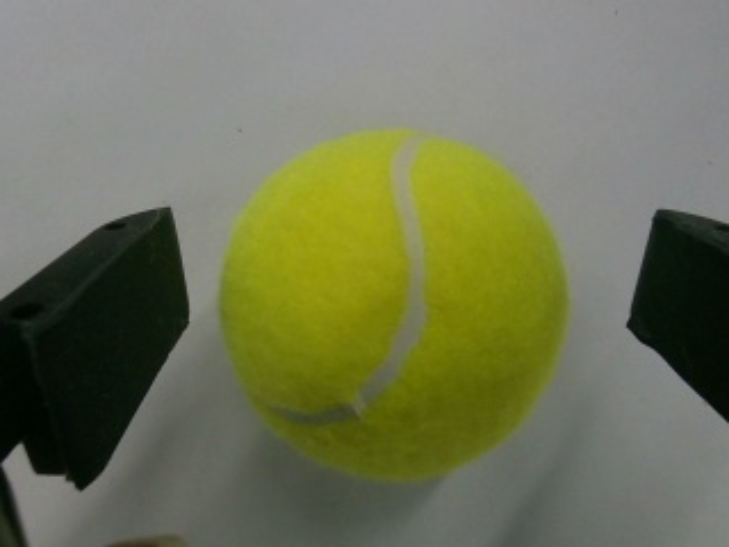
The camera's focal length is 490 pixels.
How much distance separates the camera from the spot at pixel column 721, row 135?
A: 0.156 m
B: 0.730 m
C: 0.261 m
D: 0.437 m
A
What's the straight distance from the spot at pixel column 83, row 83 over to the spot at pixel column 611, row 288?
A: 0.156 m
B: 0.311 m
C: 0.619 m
A
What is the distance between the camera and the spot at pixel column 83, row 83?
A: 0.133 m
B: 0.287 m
A
